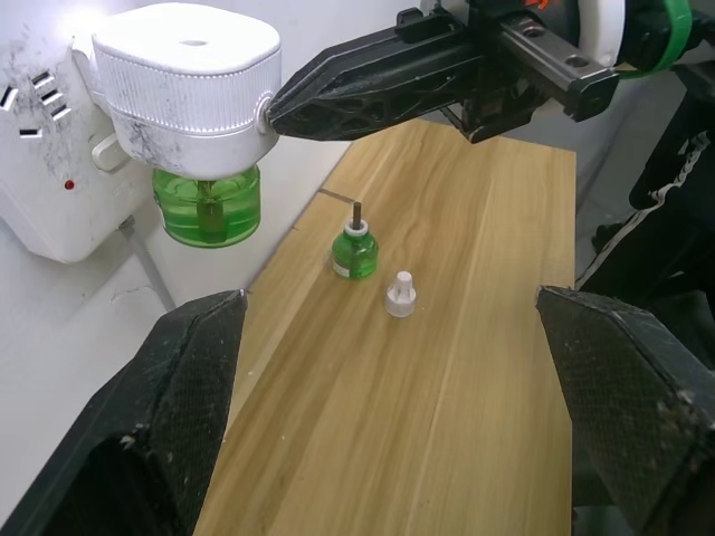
- What distance is the small red light seen at <70, 185> from the camera at?
- Approx. 6.7 inches.
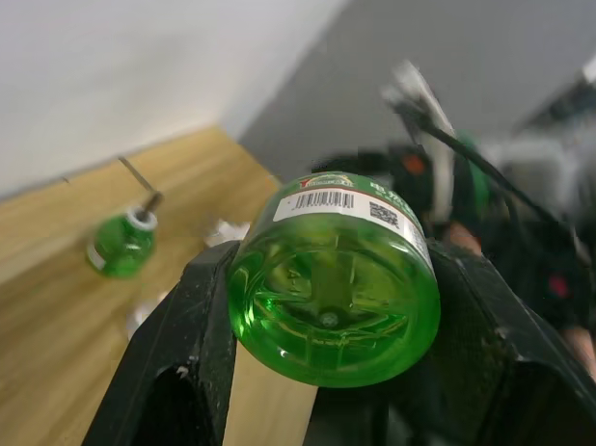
- What distance is the green bottle seen at <334, 280> from the camera at?
- Approx. 3.1 inches.
